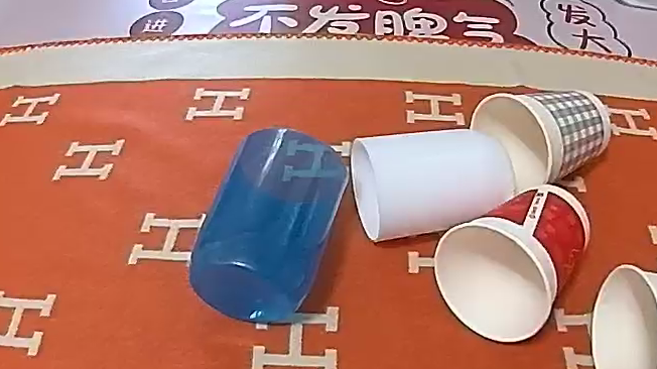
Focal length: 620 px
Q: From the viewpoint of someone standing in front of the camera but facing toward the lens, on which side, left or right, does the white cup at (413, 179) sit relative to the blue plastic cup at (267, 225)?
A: left
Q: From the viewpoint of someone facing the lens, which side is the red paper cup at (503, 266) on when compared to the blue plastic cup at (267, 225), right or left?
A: left
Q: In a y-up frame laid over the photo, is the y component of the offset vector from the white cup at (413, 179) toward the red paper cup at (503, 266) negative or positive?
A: negative
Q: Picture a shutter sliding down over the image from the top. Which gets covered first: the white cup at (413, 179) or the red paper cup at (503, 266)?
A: the white cup
